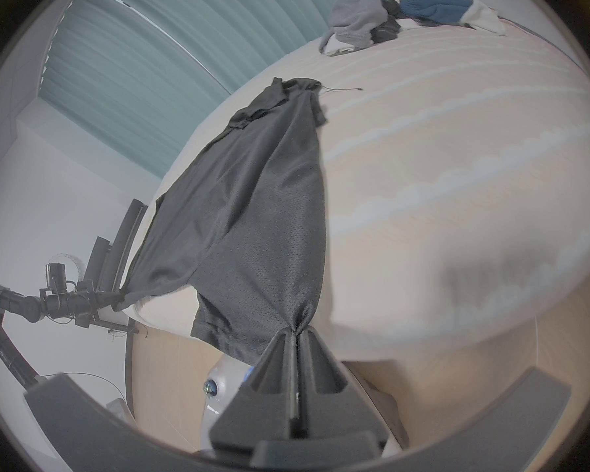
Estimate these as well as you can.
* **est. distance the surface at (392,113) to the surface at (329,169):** 3.3 in
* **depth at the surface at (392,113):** 4.9 in
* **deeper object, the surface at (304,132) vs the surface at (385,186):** the surface at (304,132)
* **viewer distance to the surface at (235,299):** 4.8 in
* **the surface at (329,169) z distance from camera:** 5.3 in
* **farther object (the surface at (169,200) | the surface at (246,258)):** the surface at (169,200)
